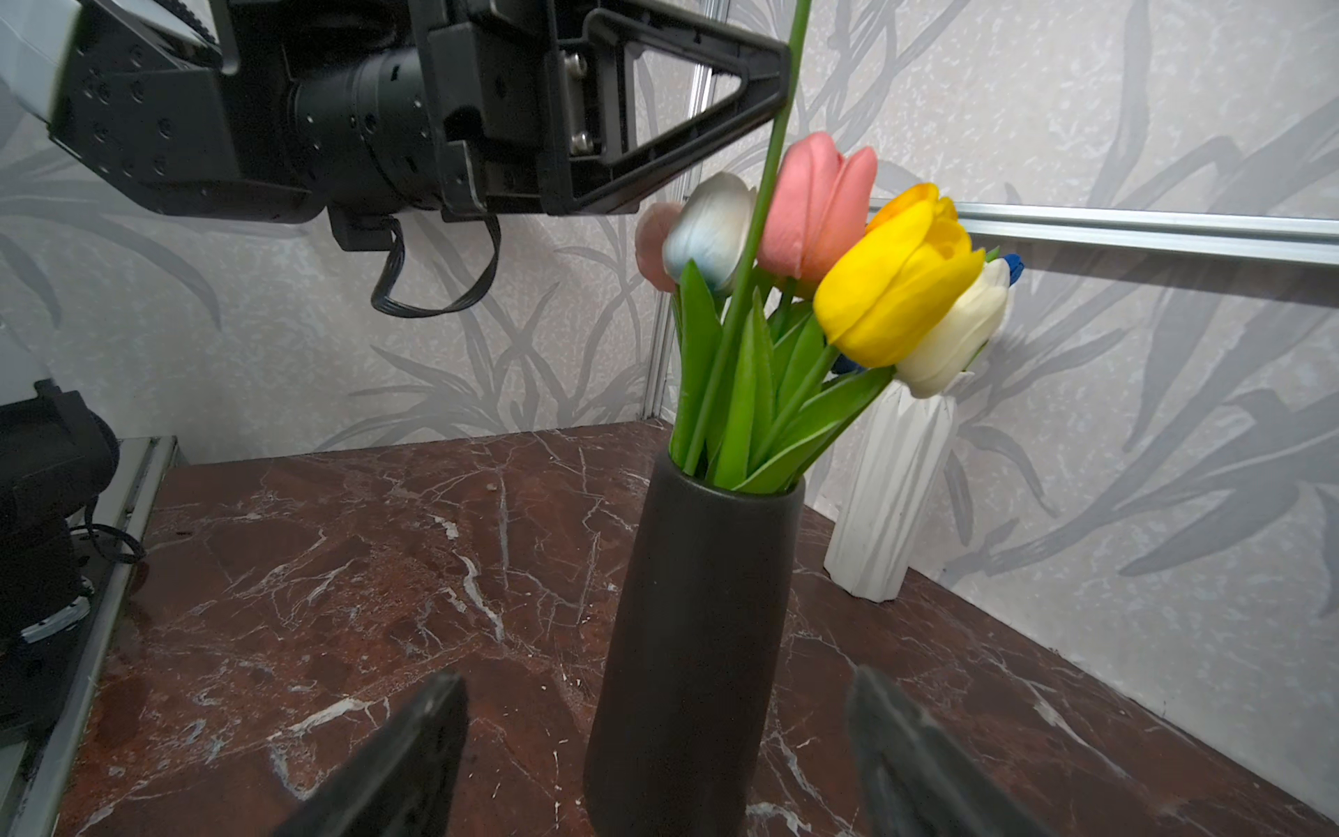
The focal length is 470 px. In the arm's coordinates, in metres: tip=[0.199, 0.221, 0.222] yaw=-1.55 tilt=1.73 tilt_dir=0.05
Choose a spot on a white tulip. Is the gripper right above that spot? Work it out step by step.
White tulip: pixel (941, 356)
Spot straight below the gripper: below the image
Error right in the image ≈ 0.091 m
Error up in the image ≈ 0.083 m
Image right, in the arm's axes = (cos(yaw), sin(yaw)) = (cos(-1.55), sin(-1.55)) = (0.021, -1.000)
Image up, in the arm's axes = (-sin(yaw), cos(yaw)) = (1.000, 0.021)
Move = error right × image right + error up × image up = 0.091 × (0.021, -1.000) + 0.083 × (1.000, 0.021) = (0.085, -0.089) m
Target = tip + move = (0.199, 0.221) + (0.085, -0.089) = (0.284, 0.132) m
Distance to move = √(0.085² + (-0.089)²) = 0.123 m
Lined up (within 0.02 m)? 0.123 ≥ 0.02, so no
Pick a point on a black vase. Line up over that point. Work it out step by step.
Black vase: pixel (690, 667)
Spot straight below the gripper: below the image
Error right in the image ≈ 0.032 m
Error up in the image ≈ 0.095 m
Image right, in the arm's axes = (cos(yaw), sin(yaw)) = (cos(-1.55), sin(-1.55)) = (0.021, -1.000)
Image up, in the arm's axes = (-sin(yaw), cos(yaw)) = (1.000, 0.021)
Move = error right × image right + error up × image up = 0.032 × (0.021, -1.000) + 0.095 × (1.000, 0.021) = (0.096, -0.030) m
Target = tip + move = (0.199, 0.221) + (0.096, -0.030) = (0.295, 0.191) m
Distance to move = √(0.096² + (-0.030)²) = 0.101 m
Lined up already (within 0.02 m)? 0.101 ≥ 0.02, so no
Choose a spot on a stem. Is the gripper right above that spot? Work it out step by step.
Stem: pixel (741, 298)
Spot straight below the gripper: below the image
Error right in the image ≈ 0.023 m
Error up in the image ≈ 0.100 m
Image right, in the arm's axes = (cos(yaw), sin(yaw)) = (cos(-1.55), sin(-1.55)) = (0.021, -1.000)
Image up, in the arm's axes = (-sin(yaw), cos(yaw)) = (1.000, 0.021)
Move = error right × image right + error up × image up = 0.023 × (0.021, -1.000) + 0.100 × (1.000, 0.021) = (0.100, -0.021) m
Target = tip + move = (0.199, 0.221) + (0.100, -0.021) = (0.299, 0.200) m
Distance to move = √(0.100² + (-0.021)²) = 0.102 m
Lined up (within 0.02 m)? 0.102 ≥ 0.02, so no
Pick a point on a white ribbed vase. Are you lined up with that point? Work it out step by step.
White ribbed vase: pixel (909, 434)
Spot straight below the gripper: below the image
Error right in the image ≈ 0.262 m
Error up in the image ≈ 0.357 m
Image right, in the arm's axes = (cos(yaw), sin(yaw)) = (cos(-1.55), sin(-1.55)) = (0.021, -1.000)
Image up, in the arm's axes = (-sin(yaw), cos(yaw)) = (1.000, 0.021)
Move = error right × image right + error up × image up = 0.262 × (0.021, -1.000) + 0.357 × (1.000, 0.021) = (0.363, -0.255) m
Target = tip + move = (0.199, 0.221) + (0.363, -0.255) = (0.562, -0.034) m
Distance to move = √(0.363² + (-0.255)²) = 0.444 m
Lined up (within 0.02 m)? 0.444 ≥ 0.02, so no
